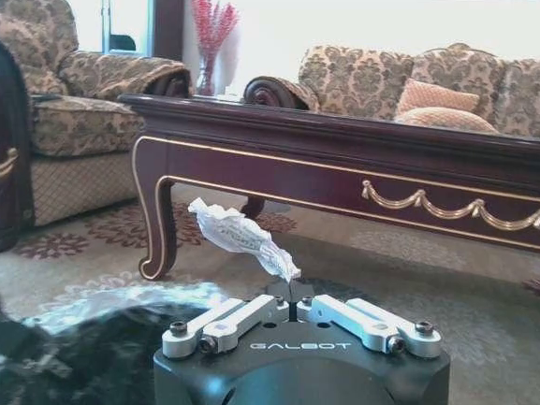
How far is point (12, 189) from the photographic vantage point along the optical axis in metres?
1.12

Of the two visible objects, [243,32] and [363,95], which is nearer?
[363,95]

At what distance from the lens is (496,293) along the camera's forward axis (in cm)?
122.6

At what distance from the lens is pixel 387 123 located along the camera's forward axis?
0.73 meters

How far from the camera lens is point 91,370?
0.36m

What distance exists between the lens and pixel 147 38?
2.88 metres

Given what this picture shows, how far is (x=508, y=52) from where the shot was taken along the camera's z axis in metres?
2.43

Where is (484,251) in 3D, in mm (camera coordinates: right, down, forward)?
(950, 216, 1610)

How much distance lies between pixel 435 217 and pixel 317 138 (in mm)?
299

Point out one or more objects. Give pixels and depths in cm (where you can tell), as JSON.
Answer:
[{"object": "crumpled white paper wrapper", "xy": [240, 236]}, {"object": "dark glossy table", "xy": [349, 147], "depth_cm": 78.4}]

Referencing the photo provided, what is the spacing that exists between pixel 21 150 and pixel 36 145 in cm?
5.8

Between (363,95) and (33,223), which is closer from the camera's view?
(33,223)

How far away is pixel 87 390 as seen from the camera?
35.6cm

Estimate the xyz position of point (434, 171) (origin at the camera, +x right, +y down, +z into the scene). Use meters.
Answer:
(0.334, -0.062, 0.740)

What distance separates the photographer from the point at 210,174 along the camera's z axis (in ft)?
3.03

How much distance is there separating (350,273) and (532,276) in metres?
0.75

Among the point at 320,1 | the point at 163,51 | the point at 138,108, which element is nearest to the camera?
the point at 138,108

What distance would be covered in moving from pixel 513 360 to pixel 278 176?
72.0cm
